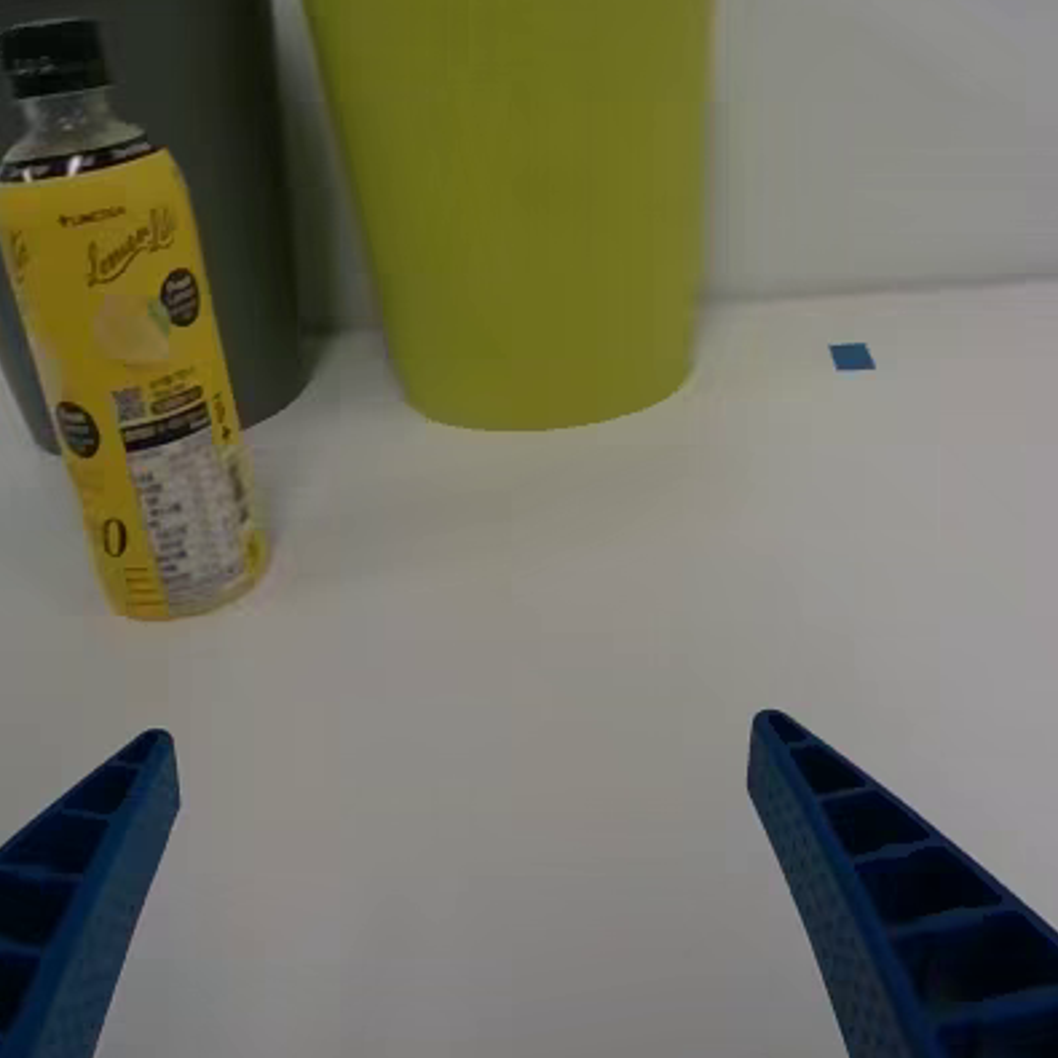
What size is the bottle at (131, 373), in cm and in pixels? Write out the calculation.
Actual size ≈ 20.4 cm
Edge pixels: (44, 22), (191, 612)
Apparent size = √((191 − 44)² + (612 − 22)²) = 608 px
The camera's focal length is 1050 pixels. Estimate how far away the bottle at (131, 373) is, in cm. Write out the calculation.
Distance = focal length × actual size ÷ apparent size = 1050 × 20.4 ÷ 608 = 35.2 cm
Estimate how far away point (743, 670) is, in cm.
32.4
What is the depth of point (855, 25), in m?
0.565
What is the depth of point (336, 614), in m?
0.379
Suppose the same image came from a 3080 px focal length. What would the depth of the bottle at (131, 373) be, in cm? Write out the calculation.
Distance = focal length × actual size ÷ apparent size = 3080 × 20.4 ÷ 608 = 103.3 cm
